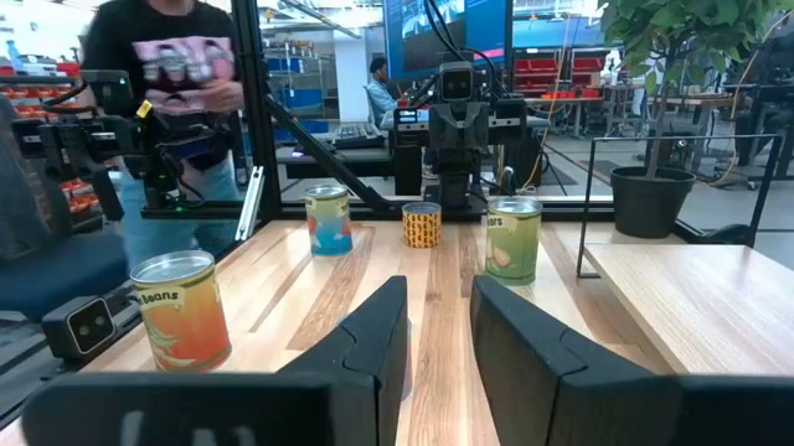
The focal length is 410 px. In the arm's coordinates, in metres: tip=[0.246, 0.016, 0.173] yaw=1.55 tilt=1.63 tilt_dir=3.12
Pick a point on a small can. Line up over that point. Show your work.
Small can: at (175, 280)
Going straight down, the gripper lands: below the picture
Offset right in the picture ≈ -0.202 m
Offset up in the picture ≈ 0.207 m
Picture right, in the arm's axes = (cos(yaw), sin(yaw)) = (cos(1.55), sin(1.55)) = (0.021, 1.000)
Picture up, in the arm's axes = (-sin(yaw), cos(yaw)) = (-1.000, 0.021)
Move = offset right * picture right + offset up * picture up = -0.202 * (0.021, 1.000) + 0.207 * (-1.000, 0.021) = (-0.211, -0.198) m
New position = tip + move = (0.246, 0.016) + (-0.211, -0.198) = (0.035, -0.182) m
Length of the move = sqrt((-0.211)^2 + (-0.198)^2) = 0.289 m
Lined up before moving (within 0.02 m)? 0.289 >= 0.02, so no
